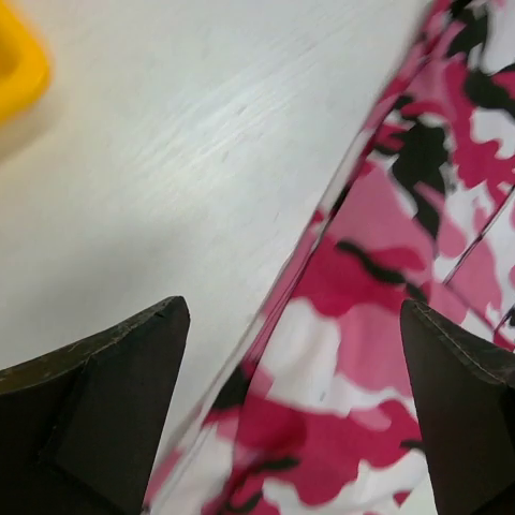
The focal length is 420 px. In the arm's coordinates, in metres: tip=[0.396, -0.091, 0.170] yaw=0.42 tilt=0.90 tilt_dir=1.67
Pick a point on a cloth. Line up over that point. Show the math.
Cloth: pixel (506, 140)
Going straight down, the gripper lands at: (219, 274)
Error right in the image ≈ 0.239 m
Error up in the image ≈ 0.109 m
Image right, in the arm's axes = (cos(yaw), sin(yaw)) = (cos(0.42), sin(0.42)) = (0.913, 0.408)
Image up, in the arm's axes = (-sin(yaw), cos(yaw)) = (-0.408, 0.913)
Move = error right · image right + error up · image up = 0.239 · (0.913, 0.408) + 0.109 · (-0.408, 0.913) = (0.174, 0.197) m
Target = tip + move = (0.396, -0.091) + (0.174, 0.197) = (0.570, 0.106) m
Length of the move = √(0.174² + 0.197²) = 0.263 m
Lined up to begin with (within 0.02 m)? 0.263 ≥ 0.02, so no
